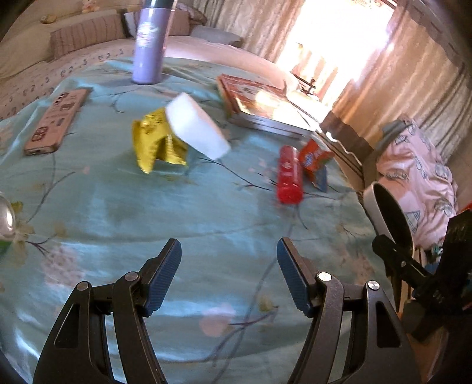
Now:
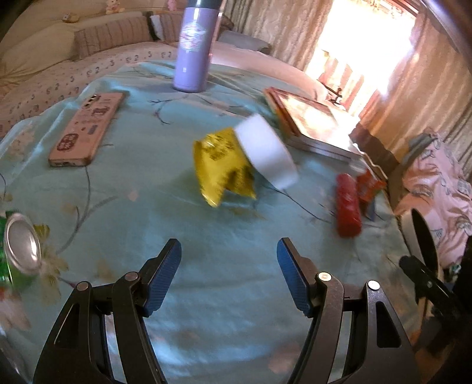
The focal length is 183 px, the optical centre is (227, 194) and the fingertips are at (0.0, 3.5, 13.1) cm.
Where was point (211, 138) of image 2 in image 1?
[148, 118]
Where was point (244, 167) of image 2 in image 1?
[170, 137]
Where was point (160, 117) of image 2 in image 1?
[115, 107]
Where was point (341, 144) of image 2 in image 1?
[286, 120]
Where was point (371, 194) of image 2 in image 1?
[318, 164]
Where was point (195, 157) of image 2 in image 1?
[133, 134]
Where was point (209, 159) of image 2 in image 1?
[144, 134]
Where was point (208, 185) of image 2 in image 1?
[143, 156]
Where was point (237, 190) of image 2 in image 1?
[168, 159]
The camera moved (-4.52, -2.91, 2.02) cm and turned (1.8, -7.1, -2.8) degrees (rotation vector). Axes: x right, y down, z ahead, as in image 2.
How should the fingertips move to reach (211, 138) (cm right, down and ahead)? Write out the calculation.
Same point in image 1: (148, 118)
Lens distortion: too large to triangulate
Depth ~ 16.3 cm
Right of the camera = (x - centre x) * depth / focal length = (211 - 227) * 16.3 / 183 = -1.4 cm
Down from the camera = (y - centre y) * depth / focal length = (138 - 194) * 16.3 / 183 = -5.0 cm
Offset = (right, down, depth) - fingertips = (-1.4, -5.0, 16.3) - (0.0, 3.5, 13.1) = (-1.4, -8.5, 3.2) cm
Would closing now pinch that exact spot? no
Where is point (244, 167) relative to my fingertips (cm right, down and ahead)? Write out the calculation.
Same point in image 1: (170, 137)
Lens distortion: too large to triangulate
Depth ~ 14.6 cm
Right of the camera = (x - centre x) * depth / focal length = (244 - 227) * 14.6 / 183 = 1.4 cm
Down from the camera = (y - centre y) * depth / focal length = (167 - 194) * 14.6 / 183 = -2.2 cm
Offset = (right, down, depth) - fingertips = (1.4, -2.2, 14.6) - (0.0, 3.5, 13.1) = (1.4, -5.7, 1.5) cm
Would closing now pinch that exact spot? no
